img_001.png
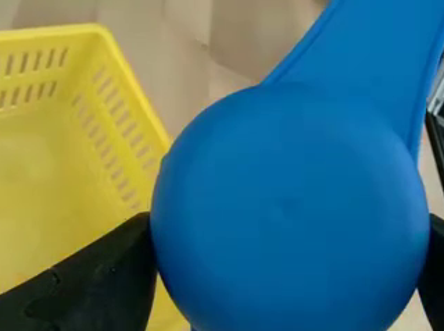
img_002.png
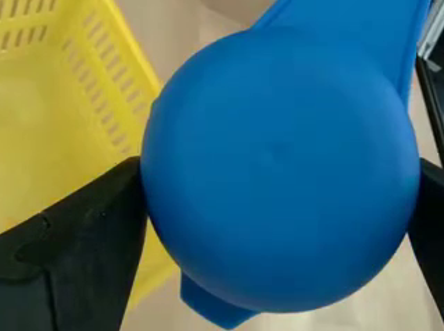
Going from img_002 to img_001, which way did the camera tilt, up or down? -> Up.
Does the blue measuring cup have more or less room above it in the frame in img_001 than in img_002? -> More.
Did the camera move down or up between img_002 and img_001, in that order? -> Up.
